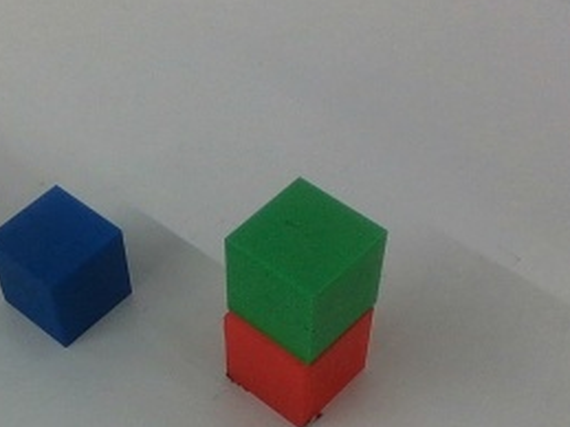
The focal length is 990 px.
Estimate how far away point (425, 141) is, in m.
0.582
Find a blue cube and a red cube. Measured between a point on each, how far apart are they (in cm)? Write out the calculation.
Blue cube: pixel (56, 249), depth ≈ 49.0 cm
Red cube: pixel (296, 386), depth ≈ 45.6 cm
Gap across the image ≈ 13.2 cm
Depth gap = 49.0 - 45.6 = 3.4 cm
Distance = sqrt(gap across the image^2 + depth gap^2) = sqrt(13.2^2 + 3.4^2) = 13.6 cm
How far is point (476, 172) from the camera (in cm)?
56.7
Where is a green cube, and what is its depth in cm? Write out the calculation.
Pixel: (304, 252)
Opposite edges: (258, 329), (345, 207)
Size in pixels = sqrt((345 - 258)^2 + (329 - 207)^2) = 150 px
Real size ≈ 6.5 cm
Distance = focal length * real size / size in pixels = 990 * 6.5 / 150 = 42.9 cm
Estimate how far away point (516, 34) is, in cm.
63.0
